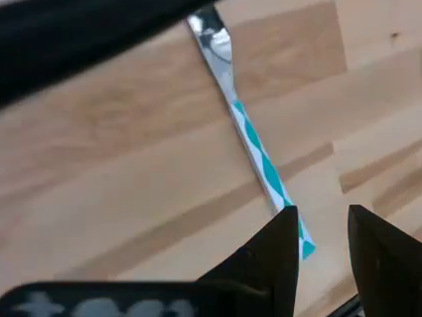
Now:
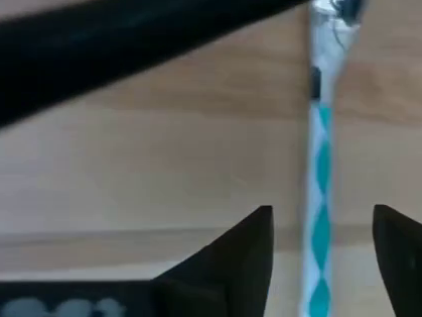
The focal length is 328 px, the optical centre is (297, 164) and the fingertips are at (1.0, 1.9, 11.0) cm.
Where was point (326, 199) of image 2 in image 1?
[263, 151]
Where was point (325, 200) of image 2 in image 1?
[263, 152]
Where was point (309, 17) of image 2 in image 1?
[204, 59]
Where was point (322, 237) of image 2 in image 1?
[272, 175]
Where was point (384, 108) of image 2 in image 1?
[270, 89]
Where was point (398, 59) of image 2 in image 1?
[263, 60]
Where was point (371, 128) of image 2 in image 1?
[268, 103]
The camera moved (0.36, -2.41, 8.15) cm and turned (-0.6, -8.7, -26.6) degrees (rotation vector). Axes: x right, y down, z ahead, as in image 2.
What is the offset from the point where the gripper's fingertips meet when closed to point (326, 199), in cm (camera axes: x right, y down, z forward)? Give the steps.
Same point in image 1: (263, 151)
Lens distortion: small
With the camera's turn undone = (263, 151) rotated by (0.6, 8.7, 26.6) degrees = (321, 145)
Disparity in y = 145 - 199 = -54 px
Pixels from centre = 145 - 164 = -19 px
Depth = (focal length * move down - pixels from centre * move ahead) / disparity = (328 * (-2.41) - (-19) * 8.15) / (-54) = (-790.48 - (-154.85)) / (-54) = -635.63 / (-54) = 11.8 cm
Right of the camera = (x - centre x) * depth / focal length = (326 - 297) * 11.8 / 328 = 1.0 cm
Down from the camera = (y - centre y) * depth / focal length = (199 - 164) * 11.8 / 328 = 1.3 cm
From the fingertips = (right, down, depth) - fingertips = (1.0, 1.3, 11.8) - (1.0, 1.9, 11.0) = (0.0, -0.6, 0.8) cm
Between the fingers? maybe
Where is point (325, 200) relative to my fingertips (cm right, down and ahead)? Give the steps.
Same point in image 1: (263, 152)
Lens distortion: small
With the camera's turn undone = (263, 152) rotated by (0.6, 8.7, 26.6) degrees = (321, 146)
Disparity in y = 146 - 200 = -54 px
Pixels from centre = 146 - 164 = -18 px
Depth = (focal length * move down - pixels from centre * move ahead) / disparity = (328 * (-2.41) - (-18) * 8.15) / (-54) = (-790.48 - (-146.7)) / (-54) = -643.78 / (-54) = 11.9 cm
Right of the camera = (x - centre x) * depth / focal length = (325 - 297) * 11.9 / 328 = 1.0 cm
Down from the camera = (y - centre y) * depth / focal length = (200 - 164) * 11.9 / 328 = 1.3 cm
From the fingertips = (right, down, depth) - fingertips = (1.0, 1.3, 11.9) - (1.0, 1.9, 11.0) = (0.0, -0.6, 0.9) cm
Between the fingers? maybe
